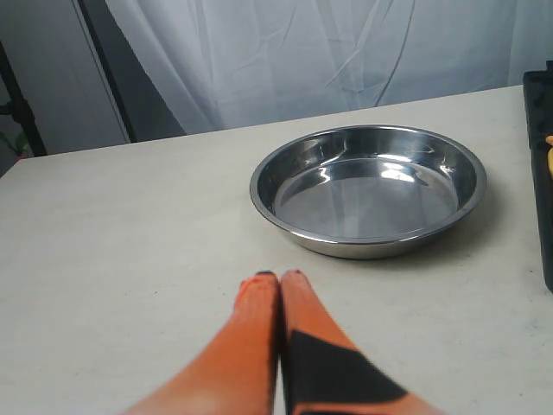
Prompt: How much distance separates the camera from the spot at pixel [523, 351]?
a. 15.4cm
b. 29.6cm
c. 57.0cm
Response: b.

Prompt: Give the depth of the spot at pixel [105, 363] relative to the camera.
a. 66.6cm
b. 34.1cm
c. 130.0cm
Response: b.

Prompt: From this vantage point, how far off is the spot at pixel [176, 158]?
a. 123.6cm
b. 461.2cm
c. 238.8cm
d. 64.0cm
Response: d.

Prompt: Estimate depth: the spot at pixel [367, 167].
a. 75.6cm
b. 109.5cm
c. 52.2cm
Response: c.

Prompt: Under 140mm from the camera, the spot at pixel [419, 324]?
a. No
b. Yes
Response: a.

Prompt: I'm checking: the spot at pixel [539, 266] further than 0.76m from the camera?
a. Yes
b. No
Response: b.

